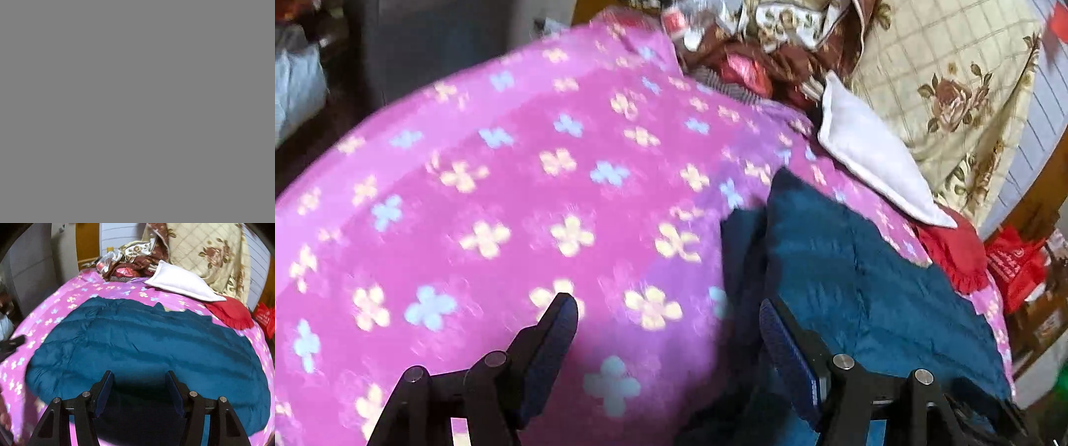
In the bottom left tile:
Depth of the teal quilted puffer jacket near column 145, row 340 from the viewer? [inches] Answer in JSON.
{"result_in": 6.0}
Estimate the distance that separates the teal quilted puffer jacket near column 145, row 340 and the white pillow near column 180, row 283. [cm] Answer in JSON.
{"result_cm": 47.2}
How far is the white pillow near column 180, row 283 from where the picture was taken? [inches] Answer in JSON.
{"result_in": 18.7}
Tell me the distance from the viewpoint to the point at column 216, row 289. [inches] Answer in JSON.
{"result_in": 25.8}
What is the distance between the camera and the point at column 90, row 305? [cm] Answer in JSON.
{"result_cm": 23.1}
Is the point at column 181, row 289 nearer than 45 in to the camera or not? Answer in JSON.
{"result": true}
